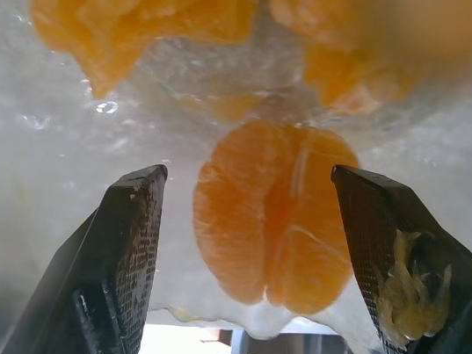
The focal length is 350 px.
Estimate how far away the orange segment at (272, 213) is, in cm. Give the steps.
True size ≈ 5.4 cm
Opposite edges: (268, 299), (278, 126)
Size in the image = √((278 − 268)² + (299 − 126)²) = 173 px
Depth = focal length × true size ÷ size in the image = 350 × 5.4 ÷ 173 = 10.9 cm
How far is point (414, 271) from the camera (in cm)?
6.4
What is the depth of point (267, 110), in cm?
10.4
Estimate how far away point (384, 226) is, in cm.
7.2
